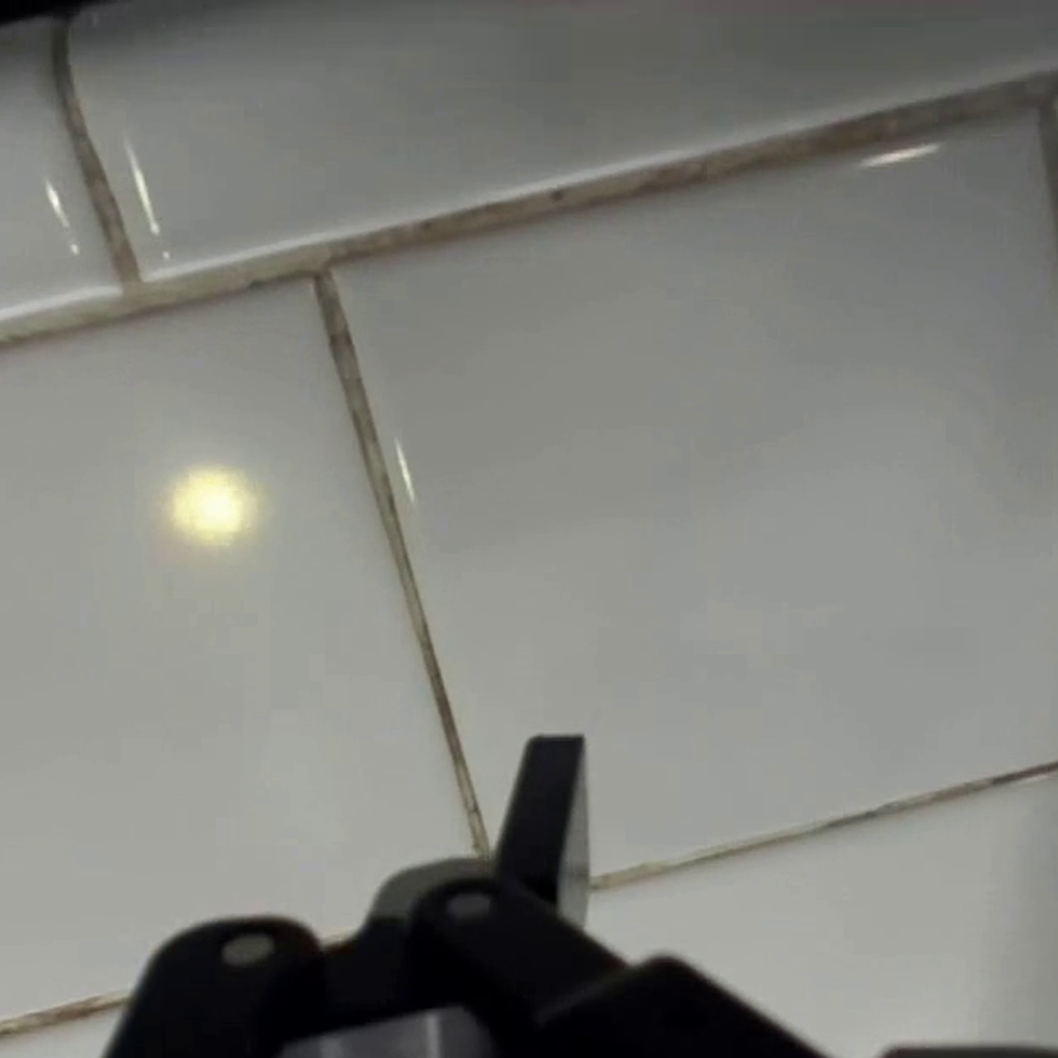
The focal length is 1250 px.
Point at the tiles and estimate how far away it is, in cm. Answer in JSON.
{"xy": [748, 493], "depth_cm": 19.8}
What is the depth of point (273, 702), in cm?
19.9
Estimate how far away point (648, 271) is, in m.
0.190
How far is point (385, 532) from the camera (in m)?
0.195
